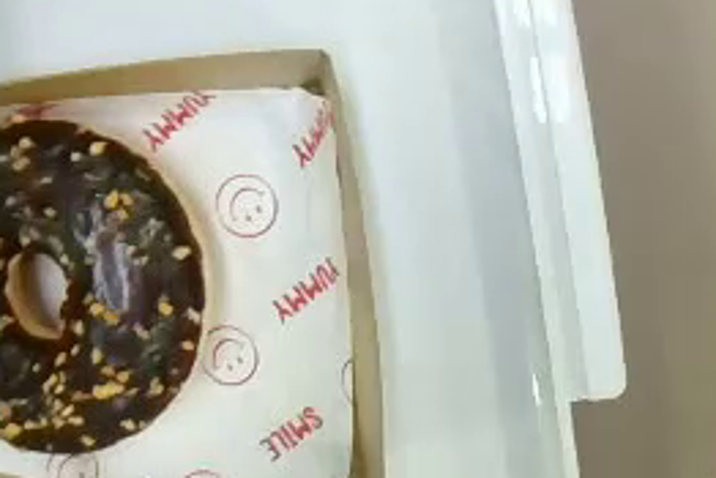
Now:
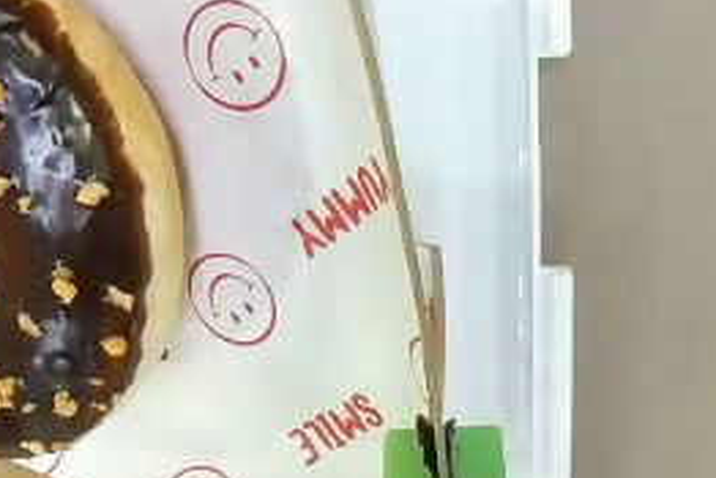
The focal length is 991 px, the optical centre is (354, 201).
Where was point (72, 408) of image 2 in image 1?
moved
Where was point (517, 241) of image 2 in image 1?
out of view
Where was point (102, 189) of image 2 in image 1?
moved
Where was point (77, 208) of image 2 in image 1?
moved
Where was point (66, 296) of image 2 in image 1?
moved
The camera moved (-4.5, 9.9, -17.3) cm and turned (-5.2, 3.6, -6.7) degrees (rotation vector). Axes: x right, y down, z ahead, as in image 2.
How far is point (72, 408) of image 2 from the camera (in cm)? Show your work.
Same point in image 1: it moved, so can't triangulate
Estimated depth ≈ 15.6 cm
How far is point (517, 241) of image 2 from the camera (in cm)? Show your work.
Same point in image 1: out of view, so can't triangulate
Estimated depth ≈ 46.6 cm
